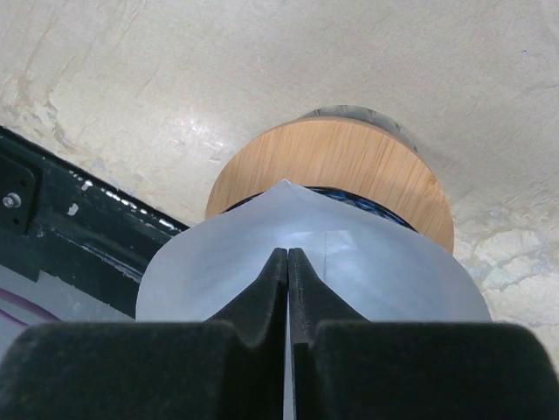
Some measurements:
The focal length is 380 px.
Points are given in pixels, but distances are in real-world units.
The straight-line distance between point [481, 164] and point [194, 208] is 218 mm.
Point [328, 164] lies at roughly 167 mm from the camera.
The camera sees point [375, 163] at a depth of 163 mm.
